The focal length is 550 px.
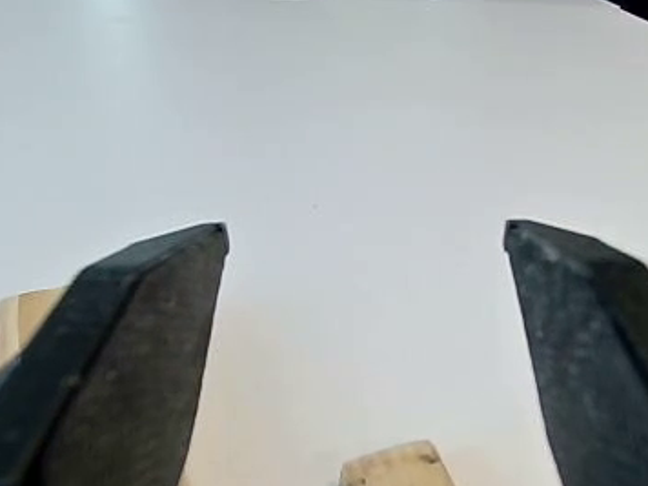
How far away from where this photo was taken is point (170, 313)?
0.082 m

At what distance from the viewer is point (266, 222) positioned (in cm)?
22.5

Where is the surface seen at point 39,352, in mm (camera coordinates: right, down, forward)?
(-31, 12, 65)

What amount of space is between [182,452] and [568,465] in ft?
0.185

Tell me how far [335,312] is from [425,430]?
0.051 meters

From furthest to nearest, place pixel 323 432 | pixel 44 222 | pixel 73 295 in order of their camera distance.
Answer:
1. pixel 44 222
2. pixel 323 432
3. pixel 73 295

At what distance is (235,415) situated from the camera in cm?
15.3

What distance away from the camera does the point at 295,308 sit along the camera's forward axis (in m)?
0.186

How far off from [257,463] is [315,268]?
0.252ft

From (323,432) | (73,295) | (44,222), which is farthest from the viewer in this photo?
(44,222)

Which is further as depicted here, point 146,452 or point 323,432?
point 323,432

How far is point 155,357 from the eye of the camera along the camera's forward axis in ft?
0.254

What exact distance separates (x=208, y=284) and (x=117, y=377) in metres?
0.032

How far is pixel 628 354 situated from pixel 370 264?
0.149m

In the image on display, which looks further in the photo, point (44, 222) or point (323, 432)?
point (44, 222)

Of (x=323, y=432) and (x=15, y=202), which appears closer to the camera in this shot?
(x=323, y=432)

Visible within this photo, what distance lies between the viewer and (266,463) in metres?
0.142

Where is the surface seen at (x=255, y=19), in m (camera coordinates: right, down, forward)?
(-0.055, -0.180, 0.442)

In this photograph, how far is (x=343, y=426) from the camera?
151 millimetres

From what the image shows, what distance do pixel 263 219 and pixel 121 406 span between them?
161 millimetres

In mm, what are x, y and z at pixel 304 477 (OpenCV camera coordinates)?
(-4, 56, 139)

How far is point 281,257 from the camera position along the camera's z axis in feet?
0.683

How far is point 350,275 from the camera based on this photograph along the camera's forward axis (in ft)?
0.660
